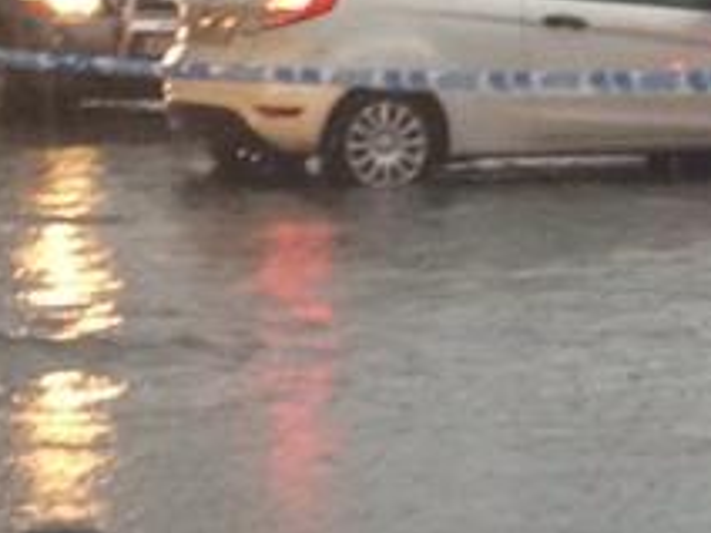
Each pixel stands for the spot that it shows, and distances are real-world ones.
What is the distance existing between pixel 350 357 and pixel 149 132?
1160 centimetres

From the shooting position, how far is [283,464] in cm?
1372

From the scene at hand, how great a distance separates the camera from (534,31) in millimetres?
23818

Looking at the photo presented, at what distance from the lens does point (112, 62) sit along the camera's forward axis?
82.6 feet

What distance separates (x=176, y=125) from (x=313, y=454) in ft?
35.8

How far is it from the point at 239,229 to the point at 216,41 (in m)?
2.92

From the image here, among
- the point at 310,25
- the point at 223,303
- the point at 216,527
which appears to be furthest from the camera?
the point at 310,25

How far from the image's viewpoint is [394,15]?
23.7 m

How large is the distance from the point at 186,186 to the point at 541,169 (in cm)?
216

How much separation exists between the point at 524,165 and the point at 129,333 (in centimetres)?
814

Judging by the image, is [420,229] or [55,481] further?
[420,229]

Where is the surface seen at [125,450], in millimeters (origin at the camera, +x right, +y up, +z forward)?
(-672, -540, 14009)

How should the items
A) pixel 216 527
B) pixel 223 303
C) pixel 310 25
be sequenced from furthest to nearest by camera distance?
pixel 310 25 > pixel 223 303 > pixel 216 527

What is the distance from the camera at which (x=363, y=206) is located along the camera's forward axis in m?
22.4

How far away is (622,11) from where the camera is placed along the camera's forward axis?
78.5 feet

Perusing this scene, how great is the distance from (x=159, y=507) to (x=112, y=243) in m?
7.67

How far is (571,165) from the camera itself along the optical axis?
25.0m

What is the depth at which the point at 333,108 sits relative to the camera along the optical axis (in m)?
23.4

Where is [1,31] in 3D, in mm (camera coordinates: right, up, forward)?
(-2121, 1409, 28783)

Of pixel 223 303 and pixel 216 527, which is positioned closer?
pixel 216 527

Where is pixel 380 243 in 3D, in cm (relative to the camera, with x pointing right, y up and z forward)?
(11, 10, 2050)

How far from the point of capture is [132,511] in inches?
507
